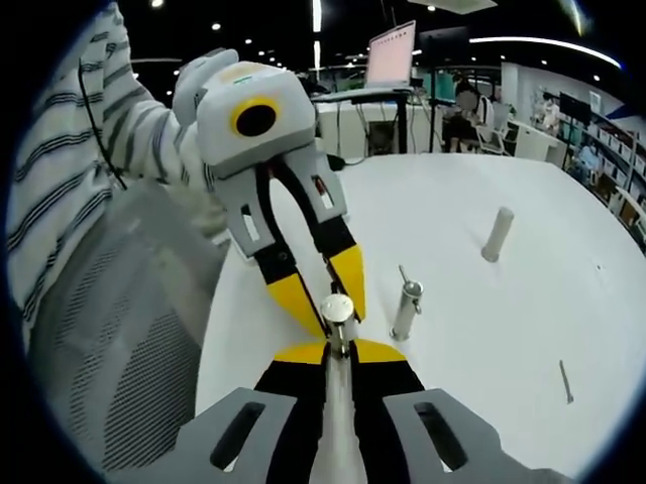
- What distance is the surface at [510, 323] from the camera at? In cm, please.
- ~14.5 cm
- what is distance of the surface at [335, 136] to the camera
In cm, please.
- ~179.9 cm
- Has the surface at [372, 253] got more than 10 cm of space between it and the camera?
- yes
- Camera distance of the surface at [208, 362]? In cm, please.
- ~15.4 cm
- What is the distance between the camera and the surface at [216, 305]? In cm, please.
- ~20.7 cm
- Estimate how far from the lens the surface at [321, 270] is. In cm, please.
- ~23.1 cm
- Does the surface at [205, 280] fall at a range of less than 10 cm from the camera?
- no
